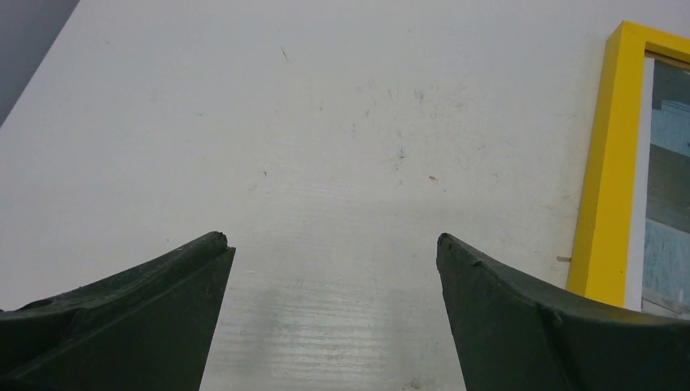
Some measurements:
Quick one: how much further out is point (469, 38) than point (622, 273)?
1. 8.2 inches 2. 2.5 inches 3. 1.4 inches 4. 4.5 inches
4.
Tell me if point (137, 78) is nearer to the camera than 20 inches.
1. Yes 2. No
1.
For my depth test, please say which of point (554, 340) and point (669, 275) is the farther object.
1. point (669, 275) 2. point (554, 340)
1.
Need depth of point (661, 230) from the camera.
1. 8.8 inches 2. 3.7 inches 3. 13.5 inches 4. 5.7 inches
1.
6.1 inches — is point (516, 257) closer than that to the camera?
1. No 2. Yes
1.
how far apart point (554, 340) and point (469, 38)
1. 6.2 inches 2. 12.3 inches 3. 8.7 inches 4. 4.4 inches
2.
